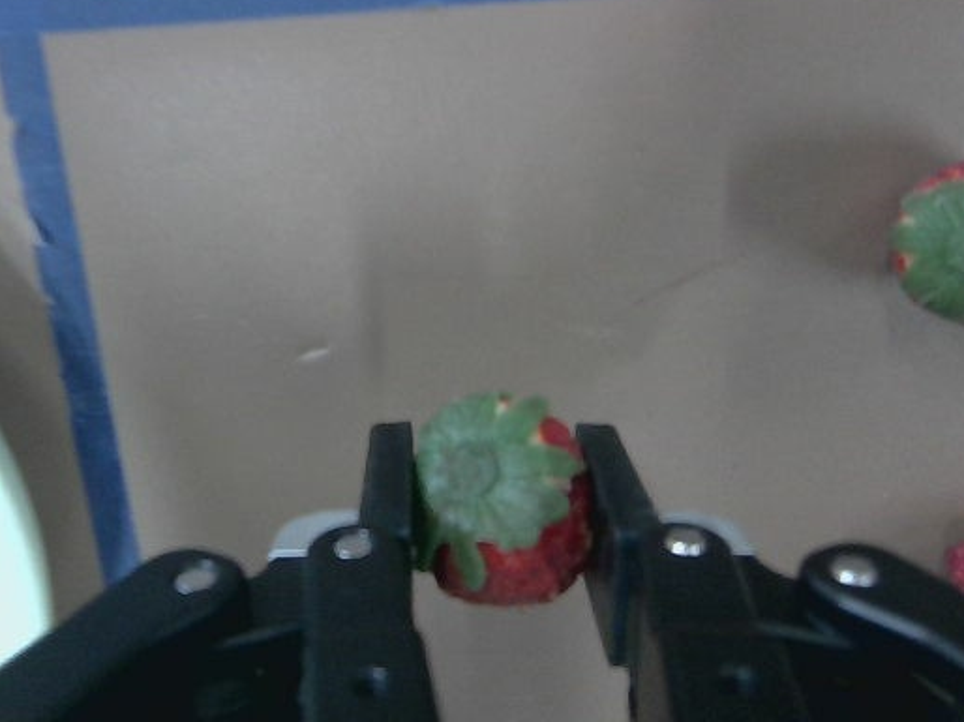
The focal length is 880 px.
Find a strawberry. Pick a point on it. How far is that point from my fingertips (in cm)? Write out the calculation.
Where the fingertips would meet: pixel (496, 481), depth ≈ 15.9 cm
Strawberry: pixel (503, 496), depth ≈ 13.5 cm
Ahead = object depth − fingertip depth = 13.5 − 15.9 = -2.4 cm
Right of the fingertips ≈ -0.1 cm
Down from the fingertips ≈ -0.4 cm
Total distance = √(ahead² + right² + down²) = √((-2.4)² + (-0.1)² + (-0.4)²) = 2.4 cm
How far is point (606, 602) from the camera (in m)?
0.13
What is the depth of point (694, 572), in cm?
10.6
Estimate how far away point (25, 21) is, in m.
0.17
